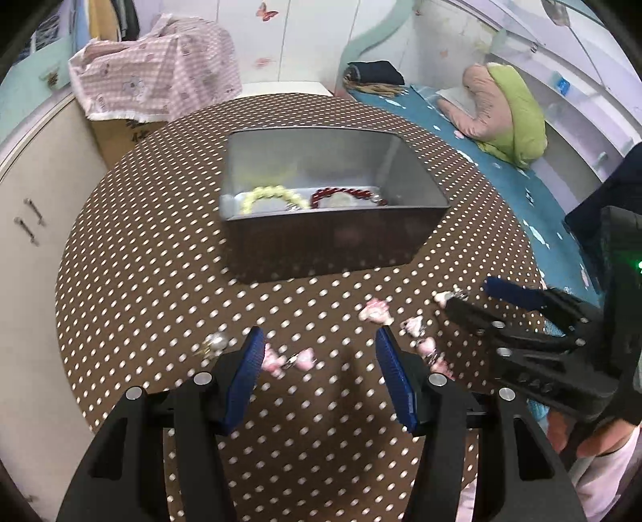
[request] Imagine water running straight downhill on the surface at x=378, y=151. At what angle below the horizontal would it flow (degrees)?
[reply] Approx. 89 deg.
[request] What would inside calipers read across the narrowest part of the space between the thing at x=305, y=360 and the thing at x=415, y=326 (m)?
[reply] Approx. 0.067m.
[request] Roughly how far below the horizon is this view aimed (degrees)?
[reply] Approx. 56 deg.
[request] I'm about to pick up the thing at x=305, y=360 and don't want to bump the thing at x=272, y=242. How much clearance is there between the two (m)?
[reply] Approx. 0.052m.
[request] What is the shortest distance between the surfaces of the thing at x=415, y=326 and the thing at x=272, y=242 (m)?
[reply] Approx. 0.045m.
